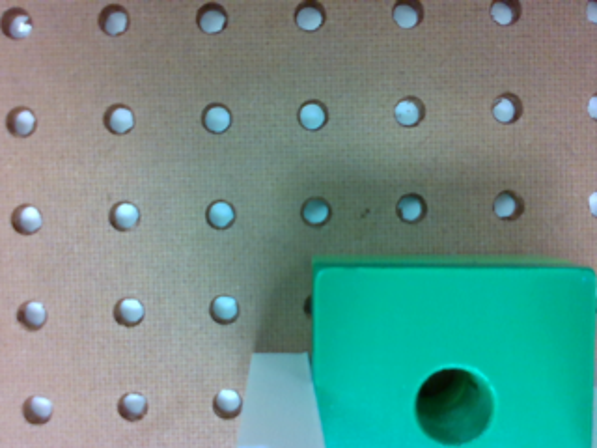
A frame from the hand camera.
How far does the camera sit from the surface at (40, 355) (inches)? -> Approximately 6.0 inches
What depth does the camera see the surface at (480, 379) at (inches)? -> Approximately 4.9 inches
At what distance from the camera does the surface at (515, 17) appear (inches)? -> Approximately 5.9 inches
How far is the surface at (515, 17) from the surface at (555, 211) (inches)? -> Approximately 2.0 inches
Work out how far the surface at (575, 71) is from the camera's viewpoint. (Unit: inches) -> Approximately 5.9 inches
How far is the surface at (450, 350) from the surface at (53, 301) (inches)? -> Approximately 4.0 inches
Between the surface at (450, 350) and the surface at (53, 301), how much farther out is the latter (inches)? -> Approximately 1.2 inches
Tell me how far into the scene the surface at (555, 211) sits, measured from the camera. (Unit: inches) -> Approximately 6.0 inches
